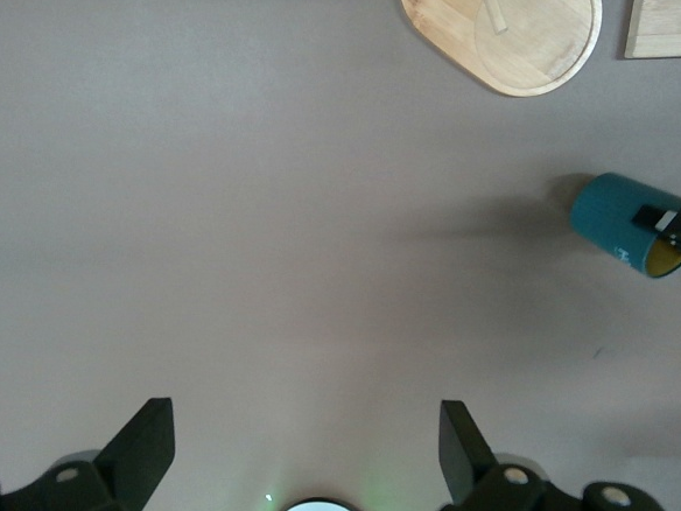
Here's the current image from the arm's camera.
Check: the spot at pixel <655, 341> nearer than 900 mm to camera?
Yes.
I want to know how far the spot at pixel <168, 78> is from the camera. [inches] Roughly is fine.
Around 19 in.
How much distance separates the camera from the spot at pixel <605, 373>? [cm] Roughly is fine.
Around 61 cm.
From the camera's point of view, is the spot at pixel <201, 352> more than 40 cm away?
Yes.
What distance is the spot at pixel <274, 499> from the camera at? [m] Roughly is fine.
Around 0.69 m.
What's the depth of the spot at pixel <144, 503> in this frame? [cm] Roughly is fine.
Around 12 cm.
